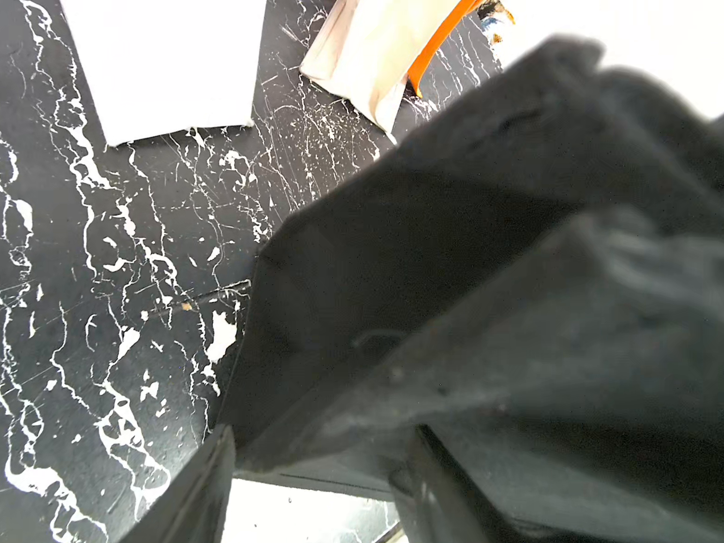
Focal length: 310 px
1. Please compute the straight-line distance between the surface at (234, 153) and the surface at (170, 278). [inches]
About 5.6 inches.
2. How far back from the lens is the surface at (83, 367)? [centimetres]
That's 21.7 centimetres.
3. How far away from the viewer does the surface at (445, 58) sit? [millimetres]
Roughly 550 millimetres.
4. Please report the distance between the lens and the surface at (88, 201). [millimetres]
Depth: 241 millimetres.
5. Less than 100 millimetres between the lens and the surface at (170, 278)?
No.
